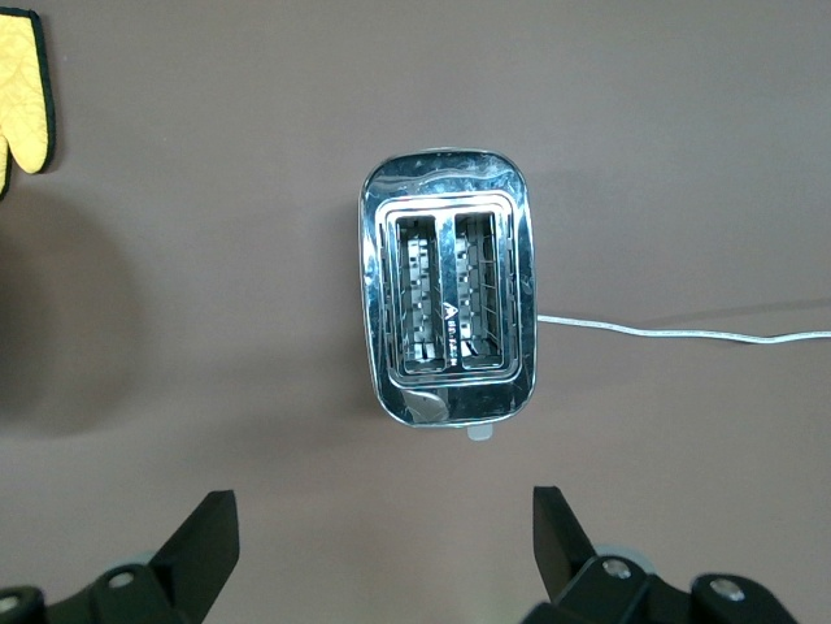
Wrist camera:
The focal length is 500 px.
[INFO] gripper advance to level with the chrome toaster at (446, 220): 29 cm
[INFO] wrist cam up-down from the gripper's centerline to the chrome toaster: up by 11 cm
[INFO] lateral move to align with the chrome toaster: right by 4 cm
